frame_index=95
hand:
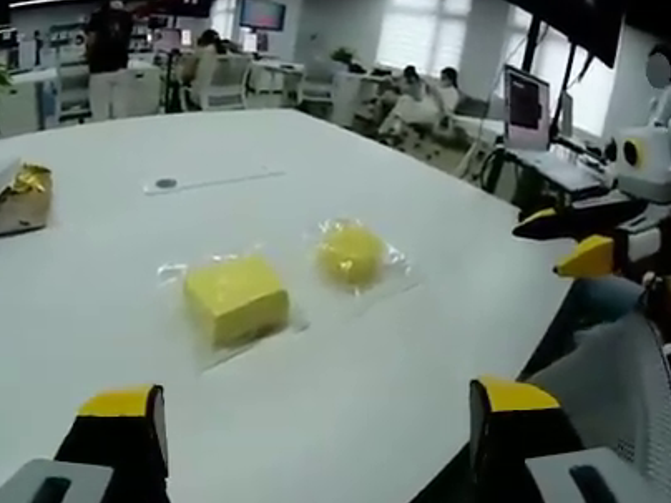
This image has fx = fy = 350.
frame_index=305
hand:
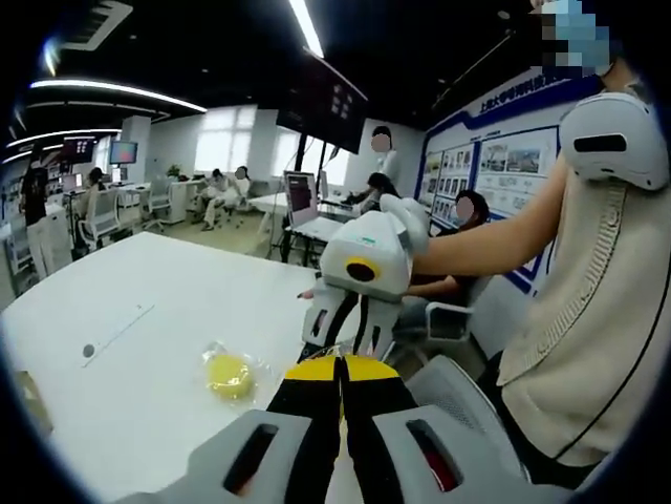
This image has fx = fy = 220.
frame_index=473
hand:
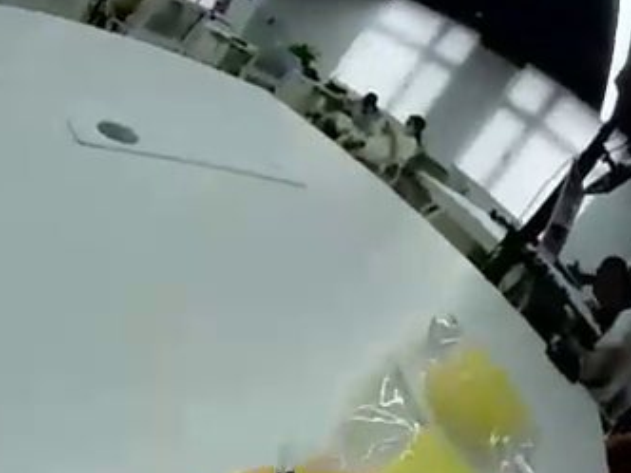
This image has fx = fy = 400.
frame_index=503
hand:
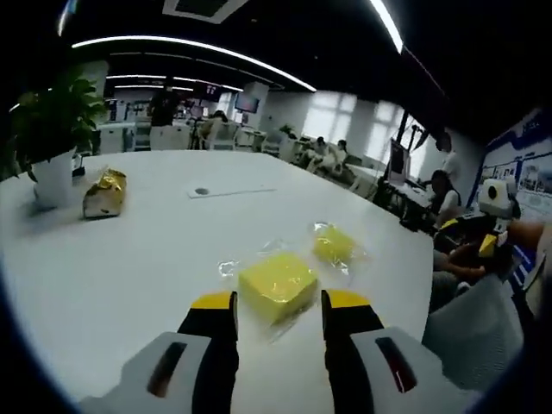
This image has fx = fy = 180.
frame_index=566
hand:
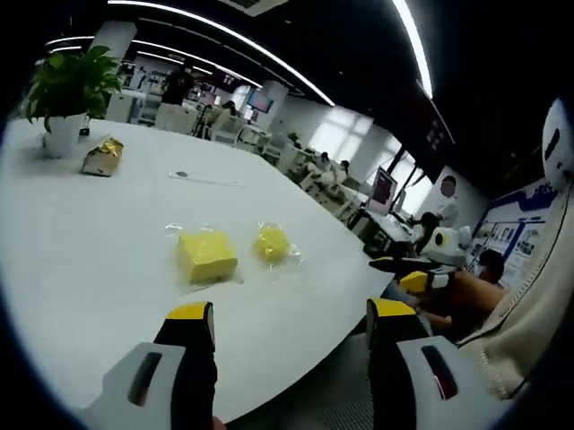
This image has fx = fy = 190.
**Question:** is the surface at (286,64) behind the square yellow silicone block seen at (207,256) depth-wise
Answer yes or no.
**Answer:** Yes

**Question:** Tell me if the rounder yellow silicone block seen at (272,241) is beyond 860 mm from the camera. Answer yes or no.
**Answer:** No

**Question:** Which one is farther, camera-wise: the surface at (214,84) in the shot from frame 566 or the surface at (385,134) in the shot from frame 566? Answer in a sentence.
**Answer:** Out of the surface at (214,84) in the shot from frame 566 and the surface at (385,134) in the shot from frame 566, the one further from the camera is the surface at (385,134) in the shot from frame 566.

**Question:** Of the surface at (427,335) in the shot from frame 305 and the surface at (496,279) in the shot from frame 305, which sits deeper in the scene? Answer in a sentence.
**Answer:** In terms of distance to the camera, between the surface at (427,335) in the shot from frame 305 and the surface at (496,279) in the shot from frame 305 the larger belongs to the surface at (496,279) in the shot from frame 305.

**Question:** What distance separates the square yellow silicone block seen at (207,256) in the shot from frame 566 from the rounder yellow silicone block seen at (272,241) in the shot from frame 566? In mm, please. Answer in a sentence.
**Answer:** The rounder yellow silicone block seen at (272,241) in the shot from frame 566 lies at a distance from the square yellow silicone block seen at (207,256) in the shot from frame 566 of about 164 mm.

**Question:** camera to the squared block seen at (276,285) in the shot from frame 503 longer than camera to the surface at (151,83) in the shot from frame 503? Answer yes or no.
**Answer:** No

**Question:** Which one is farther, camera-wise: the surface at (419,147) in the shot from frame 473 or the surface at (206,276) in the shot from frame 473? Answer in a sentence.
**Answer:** Of the surface at (419,147) in the shot from frame 473 and the surface at (206,276) in the shot from frame 473, the one farther from the camera is the surface at (419,147) in the shot from frame 473.

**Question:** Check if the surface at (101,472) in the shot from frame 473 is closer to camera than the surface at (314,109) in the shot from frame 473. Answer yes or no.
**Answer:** Yes

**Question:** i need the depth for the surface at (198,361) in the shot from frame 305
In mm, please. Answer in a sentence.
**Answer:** The surface at (198,361) in the shot from frame 305 appears at a camera distance of 332 mm.

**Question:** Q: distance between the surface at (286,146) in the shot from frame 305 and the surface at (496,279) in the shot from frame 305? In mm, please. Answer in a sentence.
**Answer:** From the surface at (286,146) in the shot from frame 305 to the surface at (496,279) in the shot from frame 305 it is 4553 mm.

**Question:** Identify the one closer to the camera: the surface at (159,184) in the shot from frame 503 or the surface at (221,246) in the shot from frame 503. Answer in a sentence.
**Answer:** Comparing the surface at (159,184) in the shot from frame 503 with the surface at (221,246) in the shot from frame 503, the nearer to the camera is the surface at (221,246) in the shot from frame 503.

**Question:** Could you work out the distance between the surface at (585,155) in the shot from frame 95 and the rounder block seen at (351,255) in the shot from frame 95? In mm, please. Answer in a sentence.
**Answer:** The straight-line distance between the surface at (585,155) in the shot from frame 95 and the rounder block seen at (351,255) in the shot from frame 95 is 1668 mm.

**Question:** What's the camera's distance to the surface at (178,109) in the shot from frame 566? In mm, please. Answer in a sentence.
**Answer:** The surface at (178,109) in the shot from frame 566 is at a depth of 2099 mm.

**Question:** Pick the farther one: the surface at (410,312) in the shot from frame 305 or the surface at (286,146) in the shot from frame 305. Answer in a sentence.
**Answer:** Of the surface at (410,312) in the shot from frame 305 and the surface at (286,146) in the shot from frame 305, the one farther from the camera is the surface at (286,146) in the shot from frame 305.

